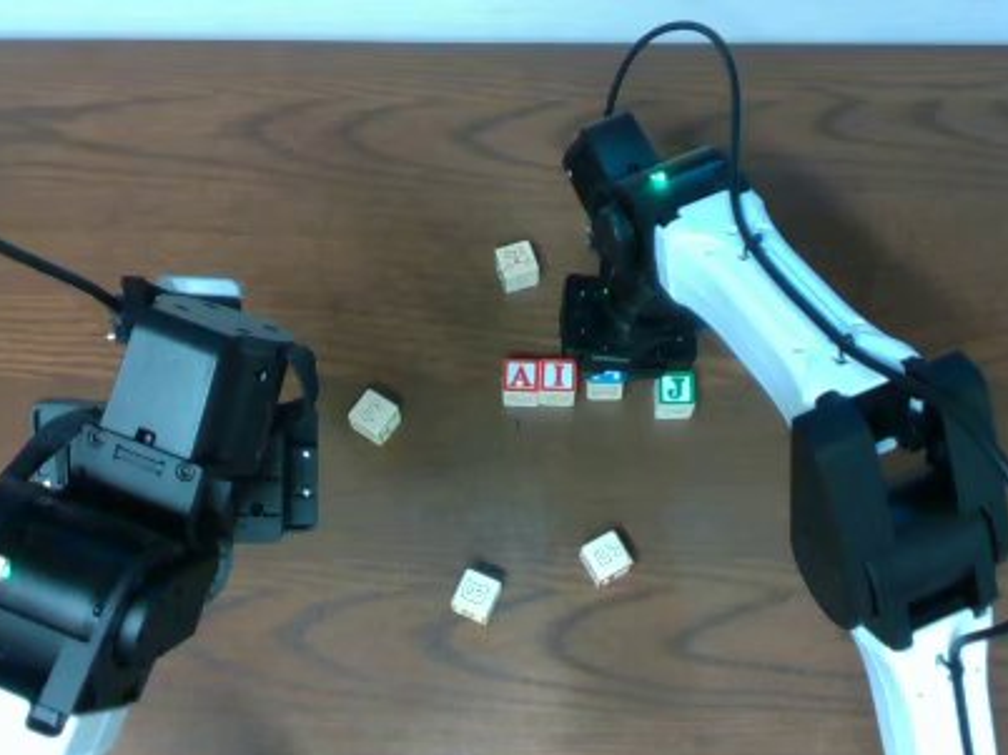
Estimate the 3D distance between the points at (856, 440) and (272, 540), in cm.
29.1
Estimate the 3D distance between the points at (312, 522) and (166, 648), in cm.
18.6
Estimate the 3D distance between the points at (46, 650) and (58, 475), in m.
0.207
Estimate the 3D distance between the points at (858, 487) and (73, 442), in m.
0.372
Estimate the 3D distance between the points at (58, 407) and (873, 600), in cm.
41.0
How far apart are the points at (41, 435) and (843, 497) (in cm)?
38.8
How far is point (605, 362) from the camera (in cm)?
85.1
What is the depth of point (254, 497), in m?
0.572
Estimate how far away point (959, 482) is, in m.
0.554
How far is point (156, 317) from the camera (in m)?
0.429
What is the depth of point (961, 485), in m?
0.555
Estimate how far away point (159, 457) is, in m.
0.434
